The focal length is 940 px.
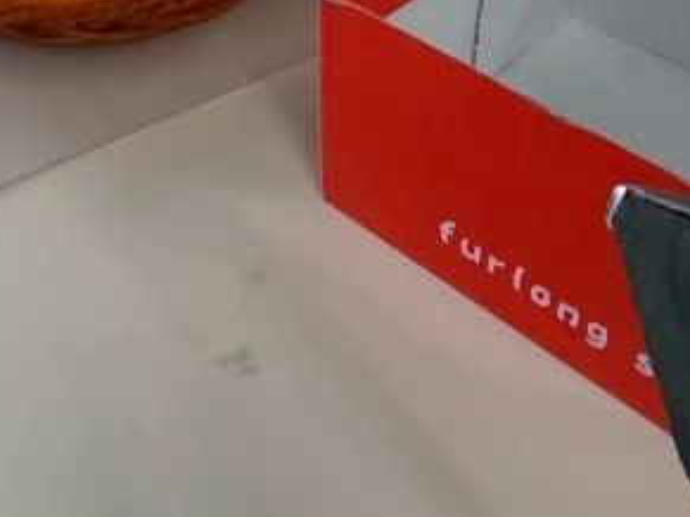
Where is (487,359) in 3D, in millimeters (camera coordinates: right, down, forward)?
(36, 25, 250)

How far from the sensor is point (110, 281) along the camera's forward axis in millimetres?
264

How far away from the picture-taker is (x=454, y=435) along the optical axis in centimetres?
23.4

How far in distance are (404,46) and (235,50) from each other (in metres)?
0.12

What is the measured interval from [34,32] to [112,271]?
12.0cm

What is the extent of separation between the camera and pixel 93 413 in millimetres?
235

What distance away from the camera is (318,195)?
0.947 feet

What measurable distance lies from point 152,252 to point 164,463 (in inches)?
2.76

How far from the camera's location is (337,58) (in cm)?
24.6

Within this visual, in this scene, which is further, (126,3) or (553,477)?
(126,3)

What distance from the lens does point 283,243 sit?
276 mm

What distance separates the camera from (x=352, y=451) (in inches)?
9.06

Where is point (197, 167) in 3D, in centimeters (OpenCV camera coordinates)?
(-4.8, -2.9, 29.7)

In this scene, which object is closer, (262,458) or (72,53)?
(262,458)

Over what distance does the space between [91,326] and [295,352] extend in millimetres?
57

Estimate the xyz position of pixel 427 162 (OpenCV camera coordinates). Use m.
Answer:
(0.021, -0.025, 0.244)

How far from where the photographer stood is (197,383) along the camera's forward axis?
0.794 ft

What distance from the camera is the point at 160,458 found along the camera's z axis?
0.744ft

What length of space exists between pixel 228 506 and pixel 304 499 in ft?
0.06

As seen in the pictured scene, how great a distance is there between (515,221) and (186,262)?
0.10 meters

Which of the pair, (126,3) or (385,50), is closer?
(385,50)
